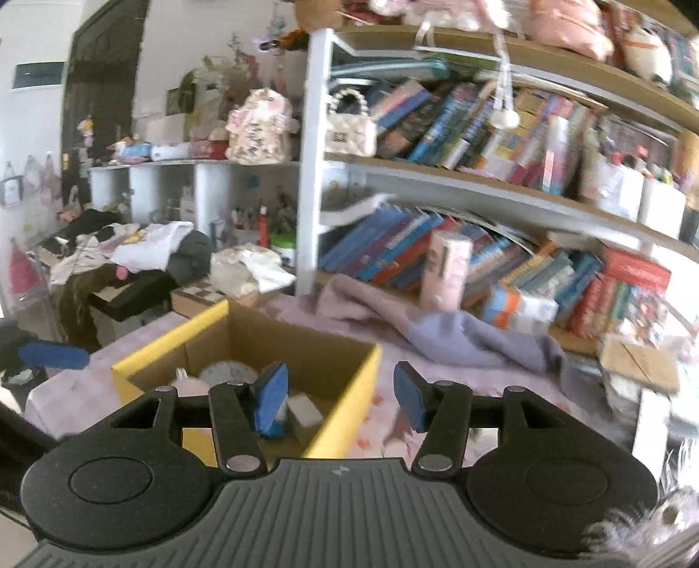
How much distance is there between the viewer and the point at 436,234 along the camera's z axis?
1.996 feet

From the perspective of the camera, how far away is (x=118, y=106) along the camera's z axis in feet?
4.079

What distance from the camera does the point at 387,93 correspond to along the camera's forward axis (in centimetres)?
58.1

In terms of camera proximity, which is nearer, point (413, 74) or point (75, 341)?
point (413, 74)

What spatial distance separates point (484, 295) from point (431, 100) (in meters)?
0.426

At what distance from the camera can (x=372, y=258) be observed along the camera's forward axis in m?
0.748

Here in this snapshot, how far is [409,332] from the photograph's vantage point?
0.561 meters

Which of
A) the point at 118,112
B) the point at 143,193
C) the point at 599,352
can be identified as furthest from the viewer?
the point at 118,112

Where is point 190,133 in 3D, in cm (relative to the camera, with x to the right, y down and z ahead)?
(-56.0, -59.6, 104.6)

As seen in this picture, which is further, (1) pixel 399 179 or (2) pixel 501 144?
(1) pixel 399 179

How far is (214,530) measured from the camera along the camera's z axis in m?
0.038

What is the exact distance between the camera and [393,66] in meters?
0.519

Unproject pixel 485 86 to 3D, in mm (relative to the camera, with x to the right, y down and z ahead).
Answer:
(300, -415, 517)

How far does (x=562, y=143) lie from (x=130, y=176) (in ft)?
4.315

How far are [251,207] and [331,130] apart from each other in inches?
19.79

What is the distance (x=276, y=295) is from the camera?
2.465 ft

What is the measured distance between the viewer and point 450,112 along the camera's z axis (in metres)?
0.570

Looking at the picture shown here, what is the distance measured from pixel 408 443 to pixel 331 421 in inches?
6.98

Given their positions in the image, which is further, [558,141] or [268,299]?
[268,299]

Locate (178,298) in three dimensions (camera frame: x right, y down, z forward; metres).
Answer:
(-0.327, 0.016, 0.618)

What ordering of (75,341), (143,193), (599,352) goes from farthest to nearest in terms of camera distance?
1. (143,193)
2. (75,341)
3. (599,352)

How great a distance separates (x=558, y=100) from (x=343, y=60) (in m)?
0.480

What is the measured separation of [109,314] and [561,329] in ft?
3.465
